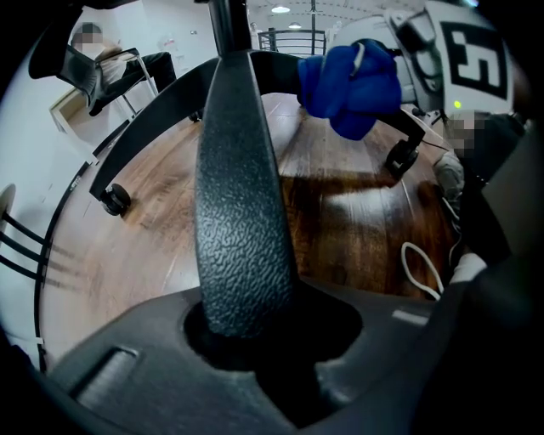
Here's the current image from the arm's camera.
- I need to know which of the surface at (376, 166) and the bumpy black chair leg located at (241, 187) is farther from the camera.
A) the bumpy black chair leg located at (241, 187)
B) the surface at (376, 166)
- B
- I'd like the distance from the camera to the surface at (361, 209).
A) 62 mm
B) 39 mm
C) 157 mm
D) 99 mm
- C
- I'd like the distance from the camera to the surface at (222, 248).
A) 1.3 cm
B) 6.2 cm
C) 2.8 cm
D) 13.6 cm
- B
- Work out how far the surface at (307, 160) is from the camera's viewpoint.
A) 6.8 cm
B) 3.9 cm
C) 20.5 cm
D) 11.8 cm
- C
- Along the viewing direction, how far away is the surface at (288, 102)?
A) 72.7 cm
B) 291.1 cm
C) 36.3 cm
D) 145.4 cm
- C
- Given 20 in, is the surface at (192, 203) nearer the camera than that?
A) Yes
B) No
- A
